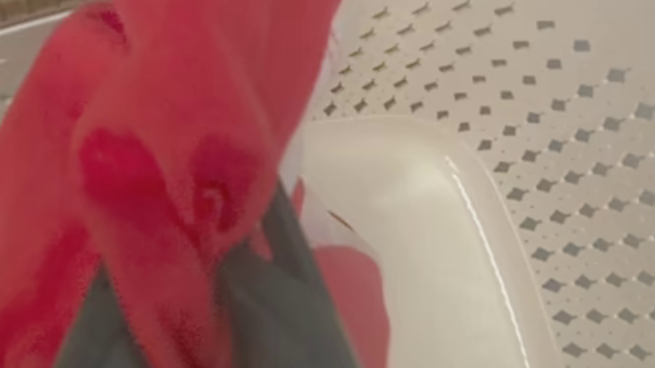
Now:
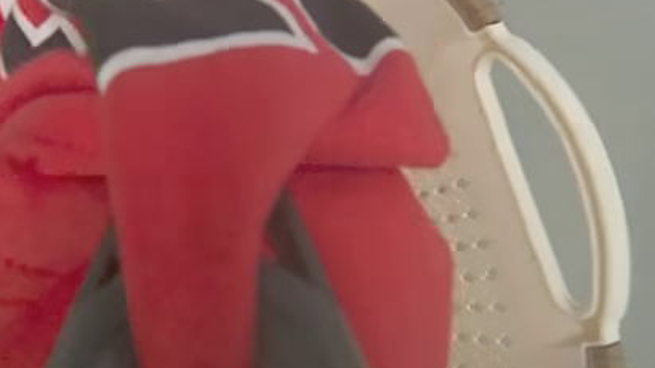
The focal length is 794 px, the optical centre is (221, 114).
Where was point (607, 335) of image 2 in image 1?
out of view
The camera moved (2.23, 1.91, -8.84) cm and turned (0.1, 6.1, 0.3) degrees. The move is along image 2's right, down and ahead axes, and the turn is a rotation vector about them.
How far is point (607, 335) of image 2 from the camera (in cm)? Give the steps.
Match in image 1: out of view, so can't triangulate
Depth by eye: about 28.7 cm
